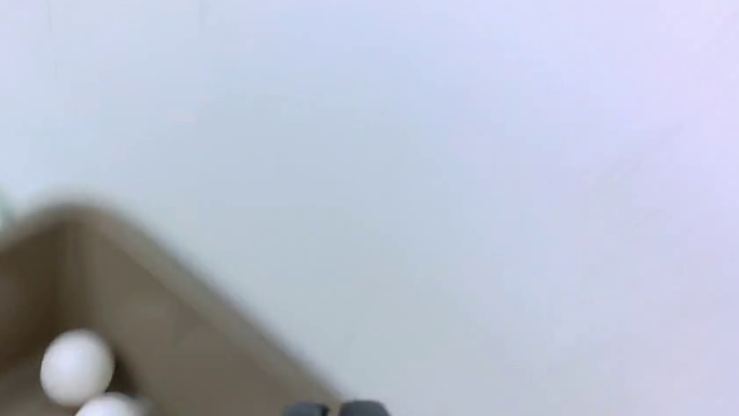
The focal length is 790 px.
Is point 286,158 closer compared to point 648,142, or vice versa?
point 648,142

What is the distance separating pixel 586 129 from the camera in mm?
246

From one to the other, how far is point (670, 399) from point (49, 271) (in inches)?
11.67

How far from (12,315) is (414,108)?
0.821 feet

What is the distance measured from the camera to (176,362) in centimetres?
38.2

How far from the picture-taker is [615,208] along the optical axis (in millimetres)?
253

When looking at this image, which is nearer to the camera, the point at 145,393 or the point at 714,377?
the point at 714,377

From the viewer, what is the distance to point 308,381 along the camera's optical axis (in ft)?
1.176

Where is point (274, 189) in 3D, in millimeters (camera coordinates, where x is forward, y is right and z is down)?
(329, -39, -8)

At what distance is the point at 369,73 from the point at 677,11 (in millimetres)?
99

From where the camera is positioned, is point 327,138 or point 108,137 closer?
point 327,138

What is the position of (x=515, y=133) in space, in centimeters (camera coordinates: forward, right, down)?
(25.9, 4.6, -2.4)

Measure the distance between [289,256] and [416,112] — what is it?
10.2cm

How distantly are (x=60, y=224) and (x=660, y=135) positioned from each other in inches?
10.93

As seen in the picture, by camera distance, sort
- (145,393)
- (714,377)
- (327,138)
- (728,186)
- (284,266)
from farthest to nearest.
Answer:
(145,393), (284,266), (327,138), (714,377), (728,186)

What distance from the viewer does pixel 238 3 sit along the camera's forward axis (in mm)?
291

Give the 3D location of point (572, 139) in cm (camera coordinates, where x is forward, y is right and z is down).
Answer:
(25.0, 6.1, -2.1)

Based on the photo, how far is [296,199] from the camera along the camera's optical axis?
1.067 ft

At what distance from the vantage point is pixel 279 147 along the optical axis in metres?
0.315

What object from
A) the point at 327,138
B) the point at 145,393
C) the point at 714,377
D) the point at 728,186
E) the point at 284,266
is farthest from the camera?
the point at 145,393

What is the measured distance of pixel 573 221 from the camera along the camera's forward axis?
0.863 ft

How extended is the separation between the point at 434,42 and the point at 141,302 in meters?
0.200

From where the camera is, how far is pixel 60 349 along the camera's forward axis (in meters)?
0.391
